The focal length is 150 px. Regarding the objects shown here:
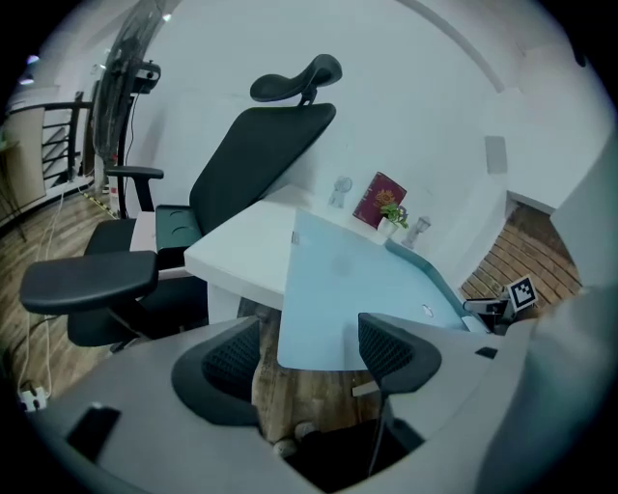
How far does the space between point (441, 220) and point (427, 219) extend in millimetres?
191

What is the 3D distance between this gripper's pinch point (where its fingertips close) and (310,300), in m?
0.014

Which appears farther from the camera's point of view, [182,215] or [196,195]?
[196,195]

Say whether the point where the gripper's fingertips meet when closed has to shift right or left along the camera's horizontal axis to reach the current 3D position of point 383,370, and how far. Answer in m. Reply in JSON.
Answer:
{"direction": "right", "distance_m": 0.031}

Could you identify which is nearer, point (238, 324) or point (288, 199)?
point (238, 324)

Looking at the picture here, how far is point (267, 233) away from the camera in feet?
0.591

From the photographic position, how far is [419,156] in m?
0.521

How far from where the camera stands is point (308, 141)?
0.712 ft

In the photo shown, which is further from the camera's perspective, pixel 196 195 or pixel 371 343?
pixel 196 195

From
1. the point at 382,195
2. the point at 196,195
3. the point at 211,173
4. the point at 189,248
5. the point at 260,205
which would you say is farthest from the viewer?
the point at 382,195

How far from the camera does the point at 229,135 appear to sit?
419 mm

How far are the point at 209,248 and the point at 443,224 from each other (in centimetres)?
102.9

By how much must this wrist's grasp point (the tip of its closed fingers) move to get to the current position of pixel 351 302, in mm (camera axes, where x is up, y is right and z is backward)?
(5, 29, -8)

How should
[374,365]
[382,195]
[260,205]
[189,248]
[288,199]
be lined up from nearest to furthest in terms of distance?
1. [374,365]
2. [189,248]
3. [260,205]
4. [288,199]
5. [382,195]

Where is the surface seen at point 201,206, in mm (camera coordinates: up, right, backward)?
(132, -363, -416)

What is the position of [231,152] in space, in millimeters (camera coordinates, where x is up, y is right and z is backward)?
(286, -238, -369)

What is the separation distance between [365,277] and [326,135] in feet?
2.003

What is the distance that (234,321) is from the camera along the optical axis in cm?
7.2

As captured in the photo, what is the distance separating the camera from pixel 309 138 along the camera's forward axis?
216mm

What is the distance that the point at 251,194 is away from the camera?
0.878 ft

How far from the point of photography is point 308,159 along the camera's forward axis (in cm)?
56.4

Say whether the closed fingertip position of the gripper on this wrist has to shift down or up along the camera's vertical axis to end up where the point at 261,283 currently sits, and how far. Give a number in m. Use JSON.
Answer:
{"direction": "up", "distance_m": 0.024}

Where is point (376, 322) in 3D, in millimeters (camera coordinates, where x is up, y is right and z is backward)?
(-42, 36, -70)

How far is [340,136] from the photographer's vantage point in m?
0.513

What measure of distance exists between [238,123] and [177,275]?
565 mm

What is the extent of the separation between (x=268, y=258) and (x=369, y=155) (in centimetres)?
64.4

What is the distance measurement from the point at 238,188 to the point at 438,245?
41.28 inches
